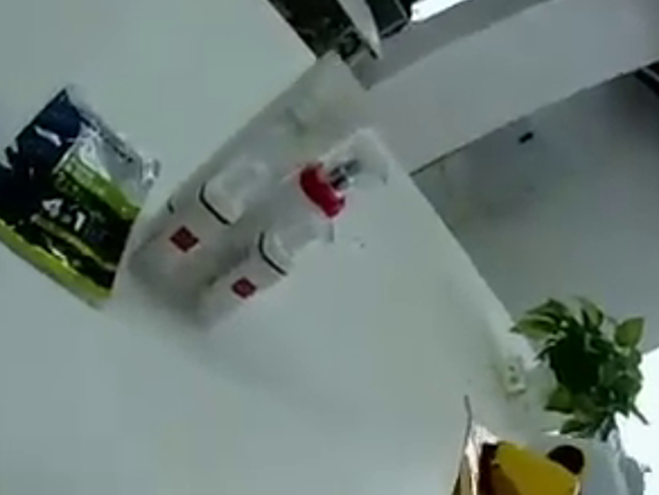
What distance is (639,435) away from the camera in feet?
6.188

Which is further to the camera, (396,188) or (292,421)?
(396,188)

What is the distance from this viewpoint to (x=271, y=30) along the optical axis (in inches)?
34.67

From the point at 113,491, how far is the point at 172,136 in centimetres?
32.3

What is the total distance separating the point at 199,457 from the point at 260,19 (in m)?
0.812

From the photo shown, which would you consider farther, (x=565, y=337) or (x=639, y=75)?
(x=639, y=75)

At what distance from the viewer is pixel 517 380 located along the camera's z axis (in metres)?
1.025

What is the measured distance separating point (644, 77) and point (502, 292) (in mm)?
2391

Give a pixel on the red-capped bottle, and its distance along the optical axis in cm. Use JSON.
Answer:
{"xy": [274, 227], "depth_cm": 32.1}

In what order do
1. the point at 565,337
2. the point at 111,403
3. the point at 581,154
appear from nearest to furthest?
the point at 111,403 < the point at 565,337 < the point at 581,154

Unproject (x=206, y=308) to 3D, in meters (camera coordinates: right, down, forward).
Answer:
(-0.092, 0.041, 0.345)

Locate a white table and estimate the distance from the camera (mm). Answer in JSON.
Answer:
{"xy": [59, 464], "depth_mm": 200}

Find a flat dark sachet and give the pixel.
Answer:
(59,197)

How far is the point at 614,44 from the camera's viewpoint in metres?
2.399

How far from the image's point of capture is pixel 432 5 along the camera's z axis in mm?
5419

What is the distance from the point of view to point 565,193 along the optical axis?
3.007 meters

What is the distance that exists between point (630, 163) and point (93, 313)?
3.442 m

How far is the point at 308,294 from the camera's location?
20.06 inches

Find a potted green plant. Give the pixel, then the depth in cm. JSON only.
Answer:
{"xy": [578, 362], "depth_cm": 95.6}

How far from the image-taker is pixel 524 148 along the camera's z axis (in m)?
3.463

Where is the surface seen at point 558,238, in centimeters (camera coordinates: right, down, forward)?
(145.5, -9.8, 283.4)

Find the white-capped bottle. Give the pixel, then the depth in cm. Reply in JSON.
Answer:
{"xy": [199, 209], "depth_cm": 29.5}
